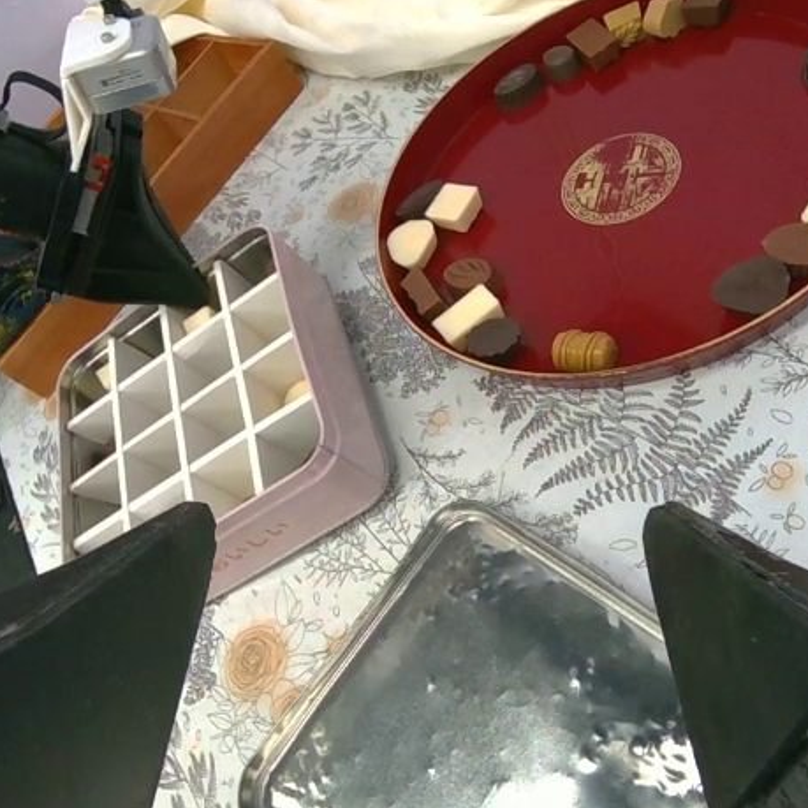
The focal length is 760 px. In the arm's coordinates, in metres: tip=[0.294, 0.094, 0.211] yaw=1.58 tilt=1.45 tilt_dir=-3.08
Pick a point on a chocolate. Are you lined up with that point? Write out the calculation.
Chocolate: pixel (750, 289)
Going straight down, the gripper lands at: (646, 715)
Error right in the picture ≈ 0.080 m
Error up in the picture ≈ 0.178 m
Picture right, in the arm's axes = (cos(yaw), sin(yaw)) = (cos(1.58), sin(1.58)) = (-0.009, 1.000)
Picture up, in the arm's axes = (-sin(yaw), cos(yaw)) = (-1.000, -0.009)
Move = error right × picture right + error up × picture up = 0.080 × (-0.009, 1.000) + 0.178 × (-1.000, -0.009) = (-0.179, 0.078) m
Target = tip + move = (0.294, 0.094) + (-0.179, 0.078) = (0.115, 0.172) m
Distance to move = √((-0.179)² + 0.078²) = 0.195 m
Lined up (within 0.02 m)? 0.195 ≥ 0.02, so no
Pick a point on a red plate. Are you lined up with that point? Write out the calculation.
Red plate: pixel (703, 101)
Going straight down, the gripper lands at: (646, 715)
Error right in the picture ≈ 0.086 m
Error up in the picture ≈ 0.336 m
Picture right, in the arm's axes = (cos(yaw), sin(yaw)) = (cos(1.58), sin(1.58)) = (-0.009, 1.000)
Picture up, in the arm's axes = (-sin(yaw), cos(yaw)) = (-1.000, -0.009)
Move = error right × picture right + error up × picture up = 0.086 × (-0.009, 1.000) + 0.336 × (-1.000, -0.009) = (-0.337, 0.083) m
Target = tip + move = (0.294, 0.094) + (-0.337, 0.083) = (-0.043, 0.177) m
Distance to move = √((-0.337)² + 0.083²) = 0.347 m
Lined up (within 0.02 m)? 0.347 ≥ 0.02, so no
